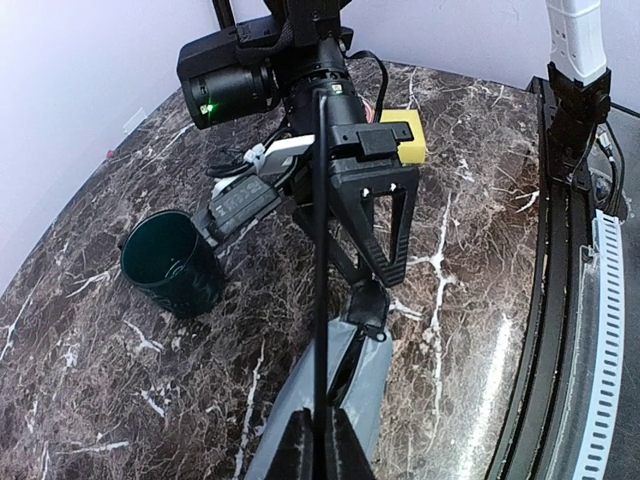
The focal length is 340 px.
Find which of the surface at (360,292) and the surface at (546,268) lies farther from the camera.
surface at (546,268)
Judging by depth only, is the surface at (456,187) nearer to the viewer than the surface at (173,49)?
Yes
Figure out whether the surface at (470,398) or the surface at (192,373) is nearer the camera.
surface at (470,398)
